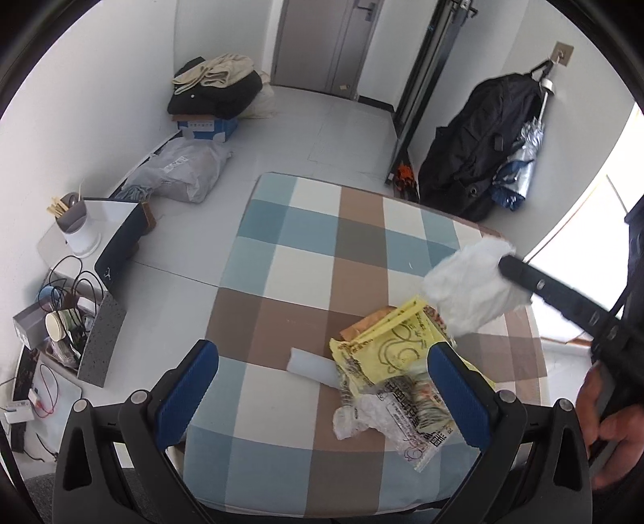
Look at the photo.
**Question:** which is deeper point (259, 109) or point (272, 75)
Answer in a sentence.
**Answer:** That's point (272, 75).

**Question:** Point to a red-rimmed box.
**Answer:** The camera can't see the red-rimmed box from here.

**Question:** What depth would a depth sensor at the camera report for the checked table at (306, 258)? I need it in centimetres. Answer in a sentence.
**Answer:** Its depth is about 26.1 centimeters.

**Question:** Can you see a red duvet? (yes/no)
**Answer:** No

